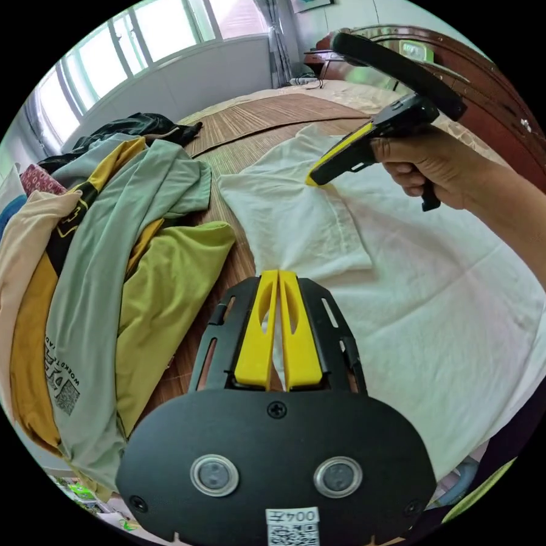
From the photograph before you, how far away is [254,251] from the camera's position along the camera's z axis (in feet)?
0.70

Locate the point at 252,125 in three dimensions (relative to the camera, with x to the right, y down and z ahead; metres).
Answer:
(-0.077, -0.534, 0.487)

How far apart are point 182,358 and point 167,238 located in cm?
17.3

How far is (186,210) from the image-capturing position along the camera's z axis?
0.29 m

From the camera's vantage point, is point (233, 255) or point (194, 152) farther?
point (194, 152)

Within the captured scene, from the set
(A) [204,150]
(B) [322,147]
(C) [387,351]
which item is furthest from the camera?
(A) [204,150]

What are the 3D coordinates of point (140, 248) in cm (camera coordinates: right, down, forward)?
(-18.9, -3.6, 20.1)

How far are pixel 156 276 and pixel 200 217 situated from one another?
15.5cm

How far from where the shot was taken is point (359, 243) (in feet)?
0.70

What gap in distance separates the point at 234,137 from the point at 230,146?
0.229ft

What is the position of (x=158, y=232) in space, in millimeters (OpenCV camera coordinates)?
(-181, -65, 235)

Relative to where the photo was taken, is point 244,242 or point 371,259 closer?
point 371,259

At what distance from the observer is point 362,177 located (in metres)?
0.27

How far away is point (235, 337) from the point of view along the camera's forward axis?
7.5 cm

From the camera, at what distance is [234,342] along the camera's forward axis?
7.3 cm

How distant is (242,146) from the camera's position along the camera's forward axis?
41.0 centimetres

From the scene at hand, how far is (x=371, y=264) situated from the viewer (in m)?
0.20

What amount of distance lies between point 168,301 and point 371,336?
24.7cm

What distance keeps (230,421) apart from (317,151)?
1.455 feet

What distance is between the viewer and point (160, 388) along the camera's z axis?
177 millimetres

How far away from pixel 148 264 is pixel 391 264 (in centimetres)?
32.4

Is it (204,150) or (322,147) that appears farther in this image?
(204,150)

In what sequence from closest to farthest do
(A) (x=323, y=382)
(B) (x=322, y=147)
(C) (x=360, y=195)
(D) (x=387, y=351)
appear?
(A) (x=323, y=382) < (D) (x=387, y=351) < (C) (x=360, y=195) < (B) (x=322, y=147)
